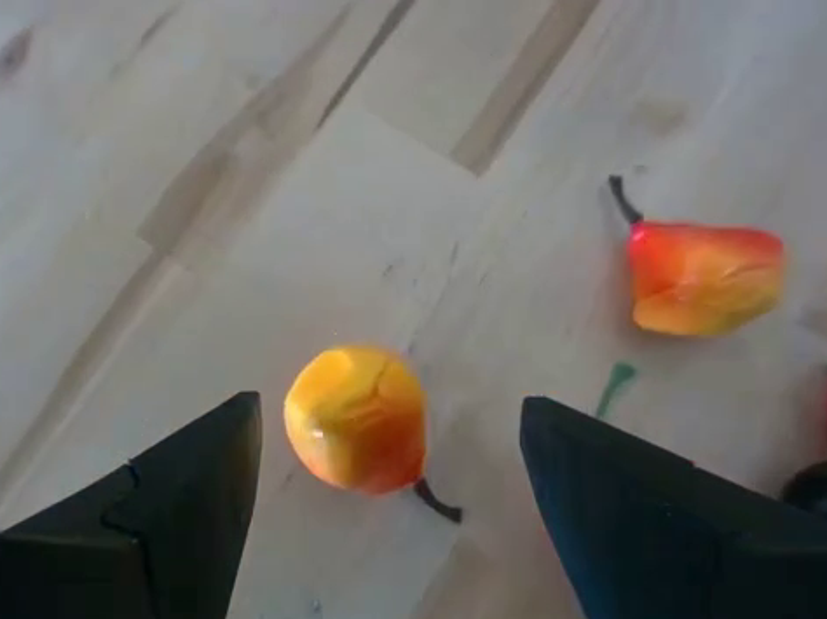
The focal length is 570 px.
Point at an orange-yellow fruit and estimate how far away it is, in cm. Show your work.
Pixel: (358, 419)
Opposite edges: (355, 346), (355, 490)
Size in pixels = 490 - 346 = 144 px
Actual size ≈ 3.0 cm
Depth = focal length × actual size / size in pixels = 570 × 3.0 / 144 = 11.9 cm
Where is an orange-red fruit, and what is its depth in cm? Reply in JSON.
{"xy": [702, 276], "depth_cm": 11.9}
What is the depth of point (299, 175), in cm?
15.0
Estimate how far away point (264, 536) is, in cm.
13.4
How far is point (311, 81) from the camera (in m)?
0.155
